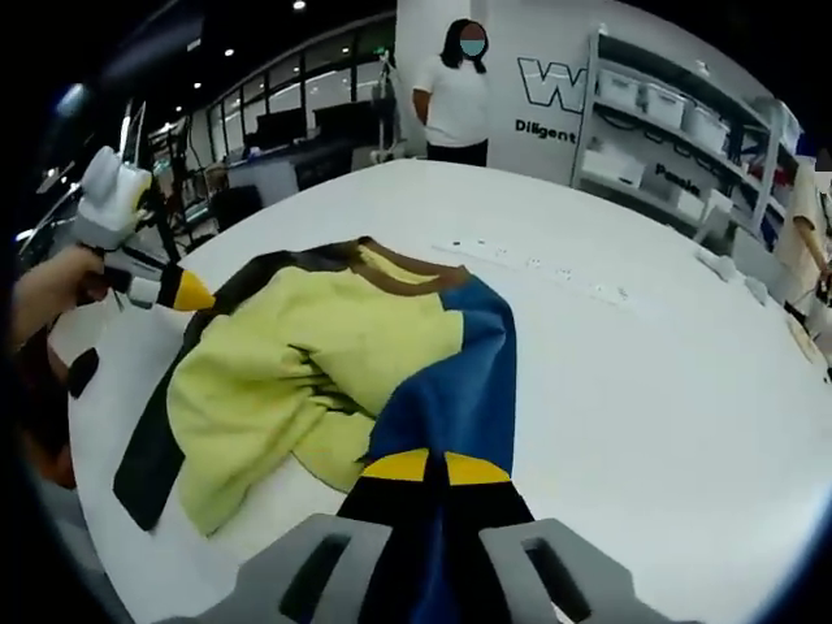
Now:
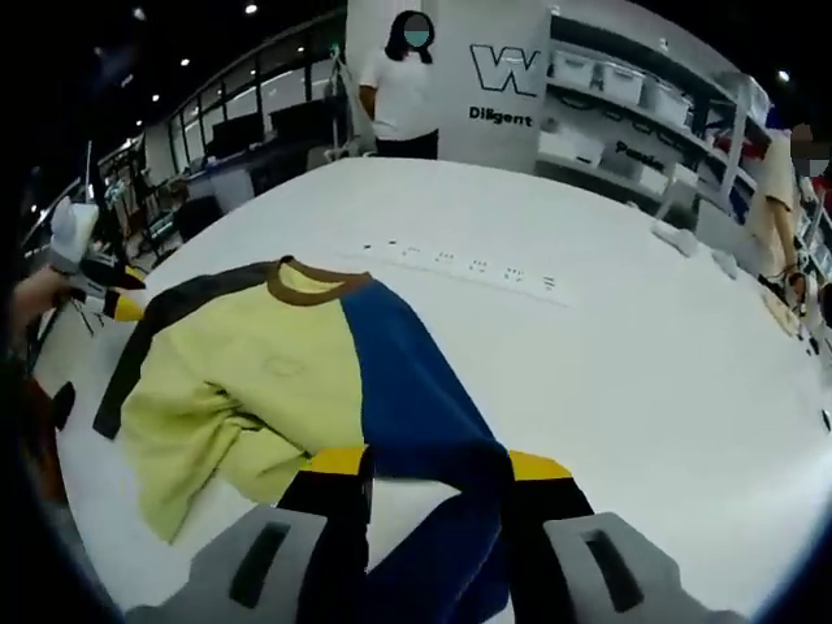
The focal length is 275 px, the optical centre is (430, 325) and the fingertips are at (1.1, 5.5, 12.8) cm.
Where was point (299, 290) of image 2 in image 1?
[396, 278]
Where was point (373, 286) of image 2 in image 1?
[471, 282]
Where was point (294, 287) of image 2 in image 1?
[390, 274]
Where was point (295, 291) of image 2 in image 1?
[392, 279]
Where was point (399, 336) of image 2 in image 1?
[497, 333]
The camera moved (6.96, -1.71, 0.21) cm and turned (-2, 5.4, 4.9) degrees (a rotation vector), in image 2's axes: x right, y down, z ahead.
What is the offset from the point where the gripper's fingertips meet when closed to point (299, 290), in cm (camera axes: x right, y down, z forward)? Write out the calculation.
Match in image 1: (396, 278)
Lens distortion: too large to triangulate
Depth ≈ 27.1 cm
Right of the camera ≈ -14.2 cm
Down from the camera ≈ -3.8 cm
Offset = (right, down, depth) − fingertips = (-14.2, -3.8, 27.1) − (1.1, 5.5, 12.8) = (-15.3, -9.3, 14.3) cm
Is that point where the fingertips would close? no
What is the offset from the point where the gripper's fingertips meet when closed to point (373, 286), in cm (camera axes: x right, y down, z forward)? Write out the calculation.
Match in image 1: (471, 282)
Lens distortion: small
Without the rotation = (471, 282) rotated by (2, -5.4, -4.9) degrees = (441, 270)
Disparity in x = 441 − 373 = 68 px
Pixels from centre = 441 − 430 = 11 px
Depth = (focal length × move right − pixels from centre × move ahead) ÷ disparity = (275 × 6.96 − 11 × 0.21) ÷ 68 = (1914 − 2.31) ÷ 68 = 1911.69 ÷ 68 = 28.1 cm
Right of the camera ≈ -6.0 cm
Down from the camera ≈ -4.1 cm
Offset = (right, down, depth) − fingertips = (-6.0, -4.1, 28.1) − (1.1, 5.5, 12.8) = (-7.1, -9.6, 15.3) cm
Is that point where the fingertips would close? no
